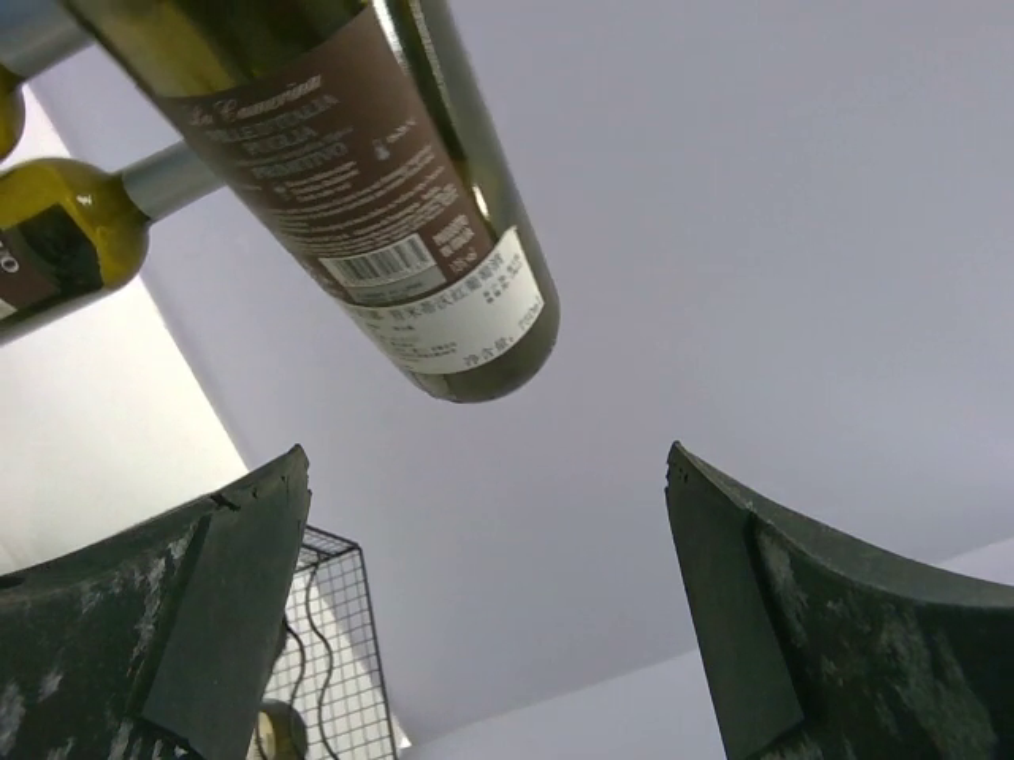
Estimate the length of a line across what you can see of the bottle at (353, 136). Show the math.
Real size ≈ 6.8 cm
Opposite edges: (262, 220), (458, 41)
Apparent size = √((458 - 262)² + (220 - 41)²) = 265 px
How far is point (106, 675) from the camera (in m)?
0.075
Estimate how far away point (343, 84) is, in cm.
13.2
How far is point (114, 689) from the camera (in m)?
0.077
